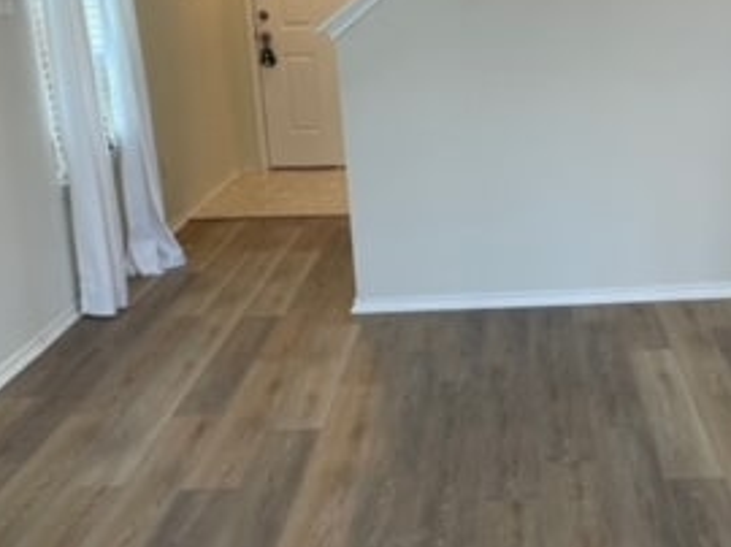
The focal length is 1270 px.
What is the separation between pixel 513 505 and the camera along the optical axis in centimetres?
332

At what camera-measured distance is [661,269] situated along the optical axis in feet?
16.8

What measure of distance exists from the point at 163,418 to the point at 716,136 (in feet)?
7.91

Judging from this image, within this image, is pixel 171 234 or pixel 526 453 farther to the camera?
pixel 171 234

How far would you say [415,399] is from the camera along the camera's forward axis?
4.21 metres

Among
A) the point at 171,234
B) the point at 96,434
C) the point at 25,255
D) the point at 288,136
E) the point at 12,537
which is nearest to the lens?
the point at 12,537

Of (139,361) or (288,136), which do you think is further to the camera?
(288,136)

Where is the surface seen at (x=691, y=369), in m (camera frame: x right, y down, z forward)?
(1.12, 0.33, 4.27)

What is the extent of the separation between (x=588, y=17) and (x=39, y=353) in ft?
8.05

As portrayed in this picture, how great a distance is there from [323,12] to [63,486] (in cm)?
548

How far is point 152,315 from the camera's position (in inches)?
214

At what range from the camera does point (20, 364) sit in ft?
15.8

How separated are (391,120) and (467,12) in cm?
51

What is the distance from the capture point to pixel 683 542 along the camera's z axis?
9.90 ft

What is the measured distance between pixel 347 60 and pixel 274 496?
2.15 meters

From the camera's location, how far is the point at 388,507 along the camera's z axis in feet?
11.1

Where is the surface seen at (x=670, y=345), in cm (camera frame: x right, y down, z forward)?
(111, 26, 456)

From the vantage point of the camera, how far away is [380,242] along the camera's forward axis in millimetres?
5246

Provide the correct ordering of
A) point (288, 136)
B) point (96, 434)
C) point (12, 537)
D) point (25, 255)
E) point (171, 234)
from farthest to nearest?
1. point (288, 136)
2. point (171, 234)
3. point (25, 255)
4. point (96, 434)
5. point (12, 537)

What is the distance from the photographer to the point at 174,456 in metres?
3.87

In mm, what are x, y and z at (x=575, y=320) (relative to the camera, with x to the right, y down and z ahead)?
(828, 185, 4961)

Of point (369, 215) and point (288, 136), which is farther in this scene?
point (288, 136)

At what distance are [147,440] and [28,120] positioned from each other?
1.64 m
